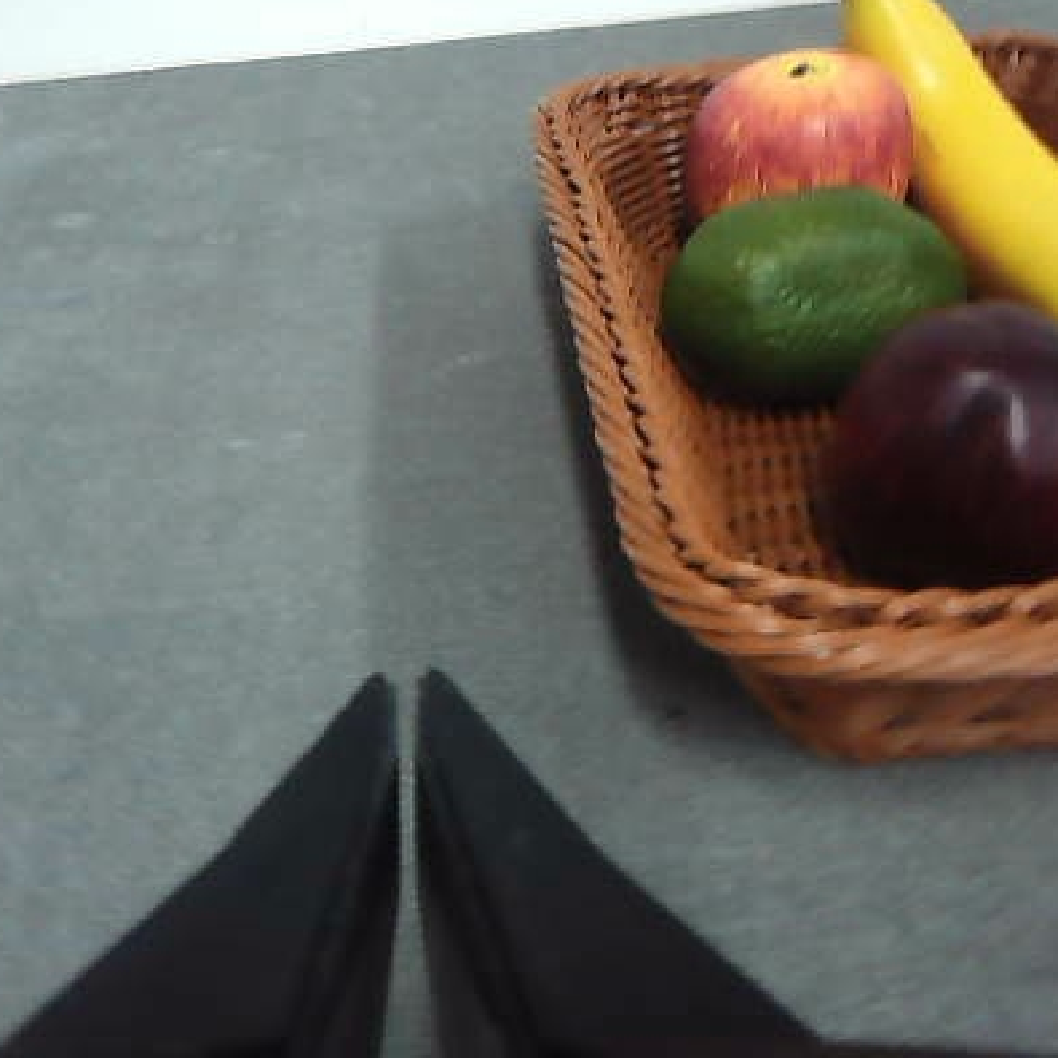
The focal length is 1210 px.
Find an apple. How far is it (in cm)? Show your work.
Position in the image: (796, 129)
Opposite edges: (690, 140), (908, 119)
Size in the image = sqrt((908 - 690)**2 + (140 - 119)**2) = 219 px
Physical size ~ 6.4 cm
Distance from the camera = focal length * physical size / size in the image = 1210 * 6.4 / 219 = 35.4 cm
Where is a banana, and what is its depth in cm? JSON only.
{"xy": [1019, 175], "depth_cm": 35.7}
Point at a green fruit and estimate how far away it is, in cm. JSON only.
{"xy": [810, 290], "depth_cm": 31.4}
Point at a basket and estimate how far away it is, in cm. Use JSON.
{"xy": [925, 670], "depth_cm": 19.8}
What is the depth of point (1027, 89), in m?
0.418
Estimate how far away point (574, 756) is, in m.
0.259
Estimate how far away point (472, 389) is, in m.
0.386
